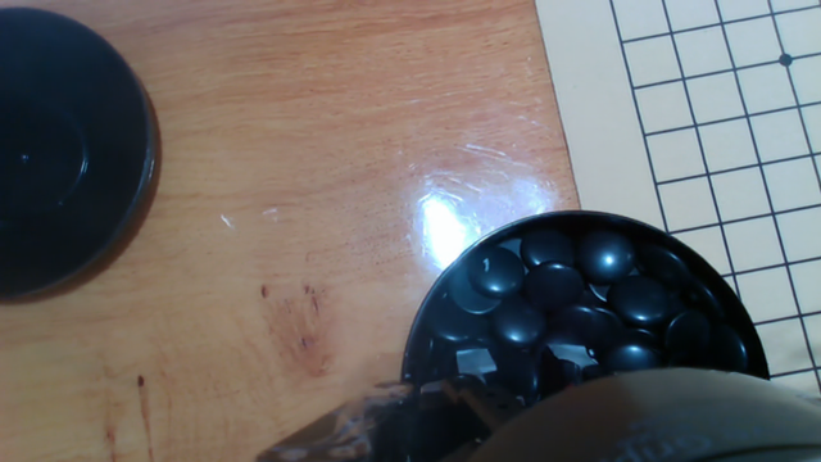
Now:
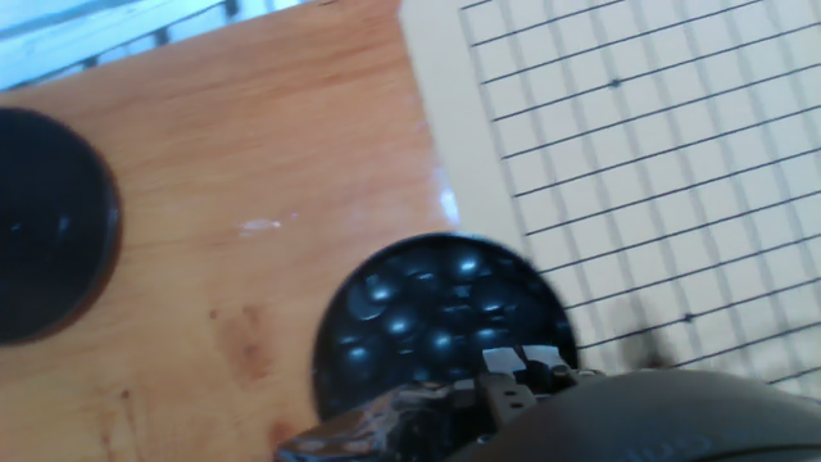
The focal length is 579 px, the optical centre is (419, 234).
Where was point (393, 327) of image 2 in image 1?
[509, 328]
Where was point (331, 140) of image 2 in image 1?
[431, 92]
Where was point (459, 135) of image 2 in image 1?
[592, 101]
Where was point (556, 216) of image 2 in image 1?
[710, 214]
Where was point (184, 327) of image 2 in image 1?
[224, 304]
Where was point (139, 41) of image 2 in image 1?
out of view
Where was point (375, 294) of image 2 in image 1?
[486, 283]
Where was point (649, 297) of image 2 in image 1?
out of view
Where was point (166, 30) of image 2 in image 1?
out of view
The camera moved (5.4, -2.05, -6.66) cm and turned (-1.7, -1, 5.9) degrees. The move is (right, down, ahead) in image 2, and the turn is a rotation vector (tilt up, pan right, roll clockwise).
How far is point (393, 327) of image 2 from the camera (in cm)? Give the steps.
Match in image 1: (509, 328)
Lens distortion: small
Without the rotation = (509, 328) rotated by (1.7, 1, -5.9) degrees = (527, 300)
Disparity in x = 527 − 393 = 134 px
Pixels from centre = 527 − 419 = 108 px
Depth = (focal length × move right − pixels from centre × move ahead) / disparity = (579 × 5.4 − 108 × (-6.66)) / 134 = (3126.6 − (-719.28)) / 134 = 3845.88 / 134 = 28.7 cm
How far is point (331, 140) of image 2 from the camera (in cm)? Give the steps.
Match in image 1: (431, 92)
Lens distortion: small
Without the rotation = (431, 92) rotated by (1.7, 1, -5.9) degrees = (426, 73)
Disparity in x = 426 − 331 = 95 px
Pixels from centre = 426 − 419 = 7 px
Depth = (focal length × move right − pixels from centre × move ahead) / disparity = (579 × 5.4 − 7 × (-6.66)) / 95 = (3126.6 − (-46.62)) / 95 = 3173.22 / 95 = 33.4 cm
